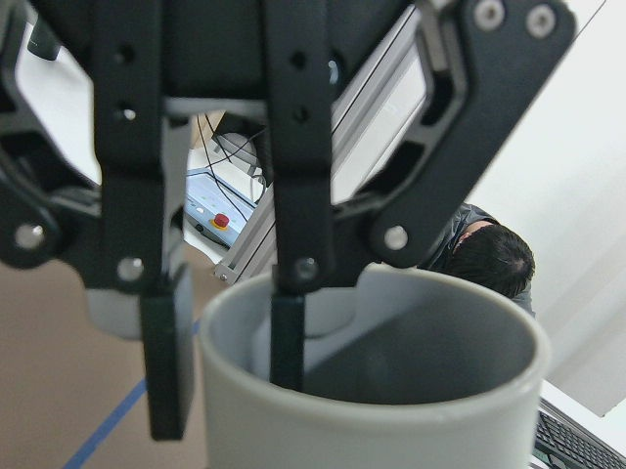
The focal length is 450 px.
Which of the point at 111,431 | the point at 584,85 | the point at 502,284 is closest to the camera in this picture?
the point at 111,431

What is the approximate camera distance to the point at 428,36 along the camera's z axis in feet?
0.312

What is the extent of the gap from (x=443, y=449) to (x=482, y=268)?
112.7 cm

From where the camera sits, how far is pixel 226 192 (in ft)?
3.479

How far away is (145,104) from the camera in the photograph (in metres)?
0.087

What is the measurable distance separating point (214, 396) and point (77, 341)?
379 millimetres

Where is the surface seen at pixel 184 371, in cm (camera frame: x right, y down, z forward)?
(-3.2, 3.4, 11.2)

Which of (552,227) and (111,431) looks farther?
(552,227)

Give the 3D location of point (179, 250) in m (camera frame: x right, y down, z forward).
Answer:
(-0.033, 0.004, 0.110)

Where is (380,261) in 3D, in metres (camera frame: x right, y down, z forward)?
(0.015, 0.006, 0.102)

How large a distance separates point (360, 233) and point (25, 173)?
0.073 m

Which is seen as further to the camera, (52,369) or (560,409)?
(560,409)

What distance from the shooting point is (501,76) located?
0.090 meters

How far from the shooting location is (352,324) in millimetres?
157

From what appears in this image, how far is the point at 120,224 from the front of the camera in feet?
0.310

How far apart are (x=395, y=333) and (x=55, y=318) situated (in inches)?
15.29

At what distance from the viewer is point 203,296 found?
0.576 meters

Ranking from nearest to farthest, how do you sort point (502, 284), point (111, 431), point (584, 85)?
point (111, 431), point (502, 284), point (584, 85)

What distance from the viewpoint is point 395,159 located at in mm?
103

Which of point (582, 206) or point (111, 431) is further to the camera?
point (582, 206)

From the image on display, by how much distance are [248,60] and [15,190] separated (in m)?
0.055

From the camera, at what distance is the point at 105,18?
8.3 centimetres

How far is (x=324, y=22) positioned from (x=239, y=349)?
0.296ft
